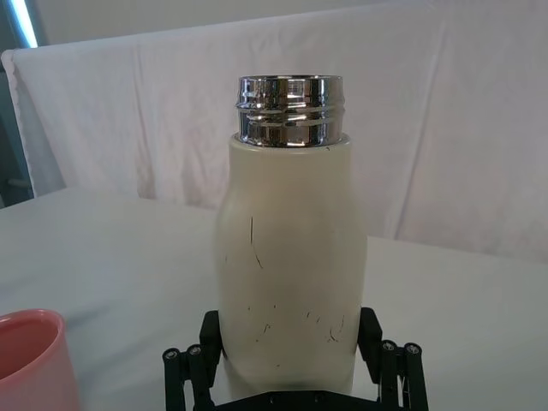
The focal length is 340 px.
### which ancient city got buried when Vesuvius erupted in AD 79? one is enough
Pompeii was buried by the eruption of Vesuvius in AD 79.

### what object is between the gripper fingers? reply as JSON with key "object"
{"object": "cream bottle with a shiny silver neck"}

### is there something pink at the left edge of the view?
Yes, a pink cup.

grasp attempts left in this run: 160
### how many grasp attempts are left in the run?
There are 160 grasp attempts left.

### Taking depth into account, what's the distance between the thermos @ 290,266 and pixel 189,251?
It's about 0.382 m.

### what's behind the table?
A white cloth is hanging behind the table.

